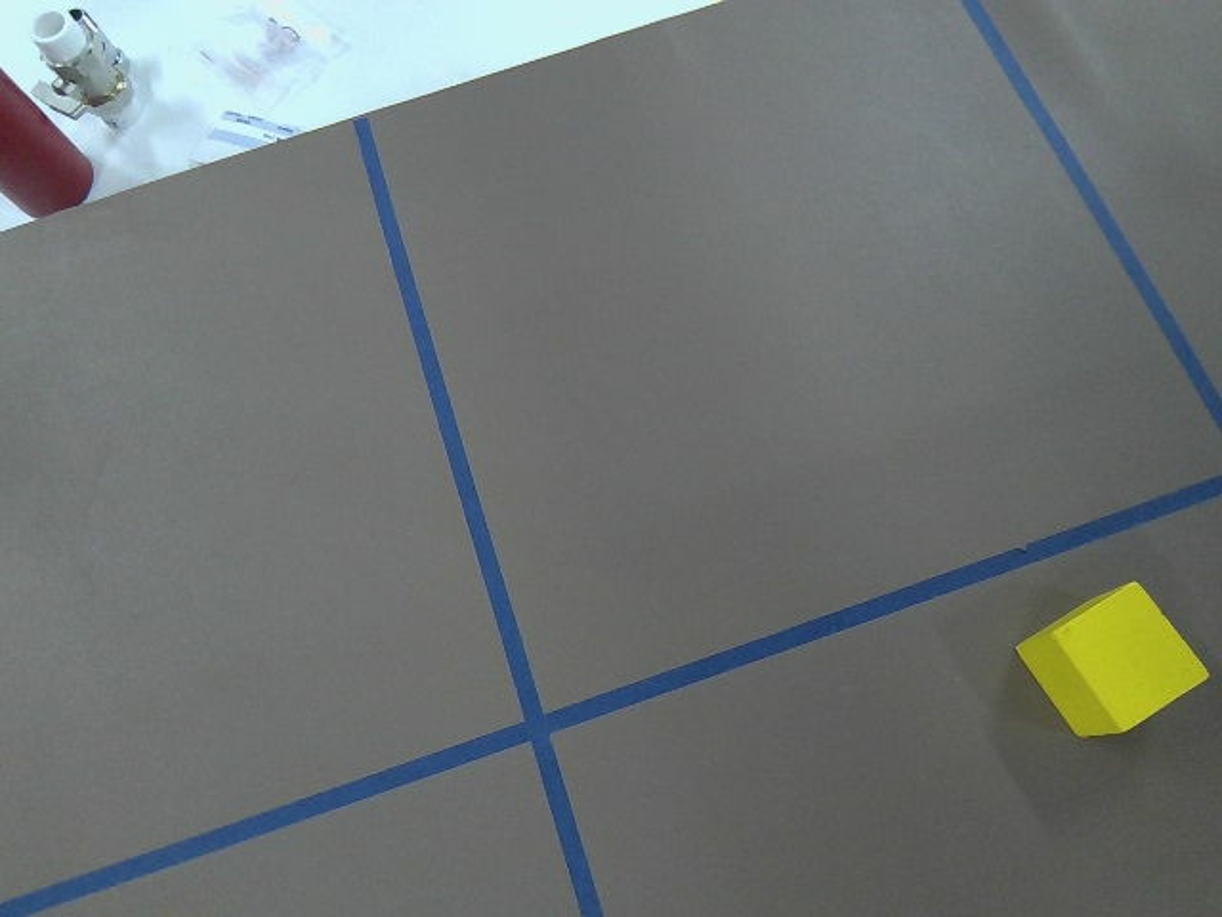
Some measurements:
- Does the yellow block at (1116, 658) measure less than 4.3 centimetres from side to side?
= no
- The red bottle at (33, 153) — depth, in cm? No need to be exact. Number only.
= 60
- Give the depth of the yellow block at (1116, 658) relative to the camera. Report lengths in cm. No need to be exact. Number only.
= 40
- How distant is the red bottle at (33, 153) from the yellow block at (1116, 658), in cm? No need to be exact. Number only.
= 72
